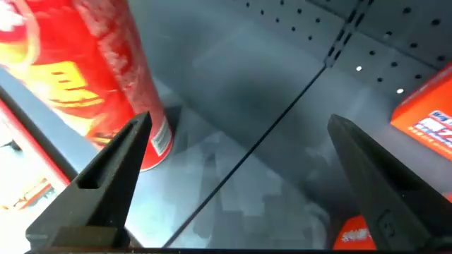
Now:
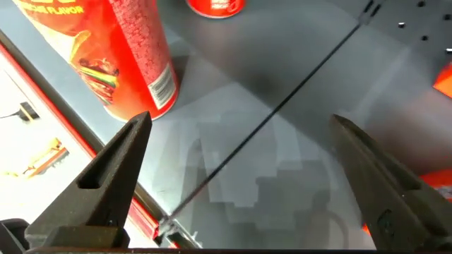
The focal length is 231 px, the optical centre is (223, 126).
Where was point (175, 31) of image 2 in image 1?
[164, 82]
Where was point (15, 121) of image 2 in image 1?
[8, 150]
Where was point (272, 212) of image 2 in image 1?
[256, 245]
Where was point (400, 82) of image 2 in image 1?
[363, 117]
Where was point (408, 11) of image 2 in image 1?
[363, 57]
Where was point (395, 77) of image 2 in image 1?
[359, 113]
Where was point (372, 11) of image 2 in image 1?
[335, 55]
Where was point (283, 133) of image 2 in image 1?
[263, 171]
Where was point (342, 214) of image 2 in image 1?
[316, 243]
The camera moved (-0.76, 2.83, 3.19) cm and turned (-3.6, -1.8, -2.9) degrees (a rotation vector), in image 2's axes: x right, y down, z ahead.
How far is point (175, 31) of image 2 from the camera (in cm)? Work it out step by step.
In image 1: (164, 82)
Lens distortion: small
With the camera's turn undone = (164, 82) rotated by (3.6, 1.8, 2.9) degrees = (174, 64)
Disparity in y = 64 − 31 = 33 px
Pixels from centre = 64 − 126 = -62 px
Depth = (focal length × move down − pixels from centre × move ahead) / disparity = (231 × 2.83 − (-62) × 3.19) / 33 = (653.73 − (-197.78)) / 33 = 851.51 / 33 = 25.8 cm
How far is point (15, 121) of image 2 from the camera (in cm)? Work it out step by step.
In image 1: (8, 150)
Lens distortion: small
With the camera's turn undone = (8, 150) rotated by (3.6, 1.8, 2.9) degrees = (21, 125)
Disparity in x = 21 − 15 = 6 px, too small to triangulate
Estimated depth ≈ 108.6 cm
